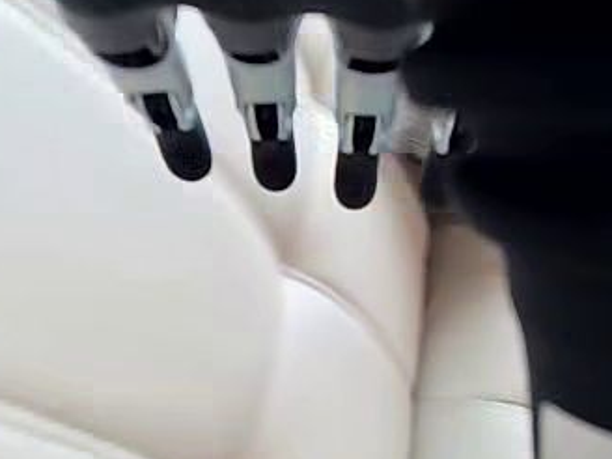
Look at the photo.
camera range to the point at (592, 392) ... 5.8 cm.
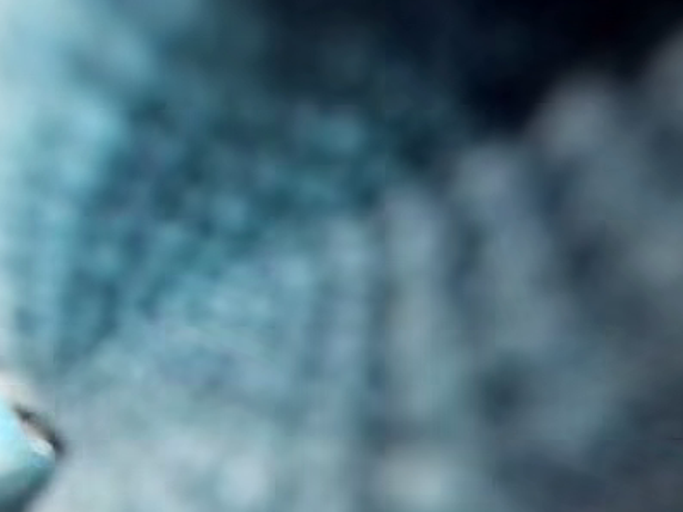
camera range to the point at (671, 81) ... 9.3 cm.
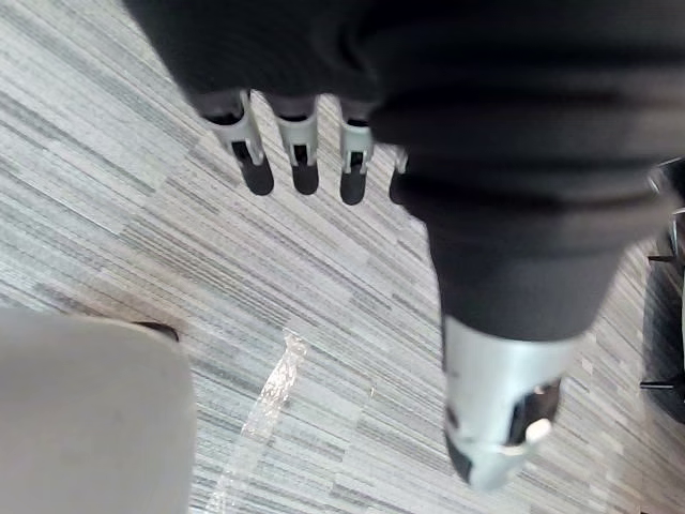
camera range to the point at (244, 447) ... 52.5 cm.
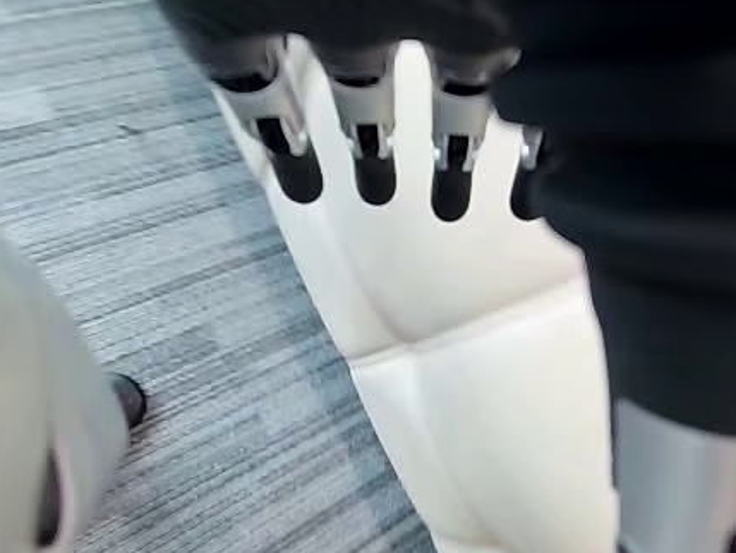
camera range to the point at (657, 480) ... 6.1 cm.
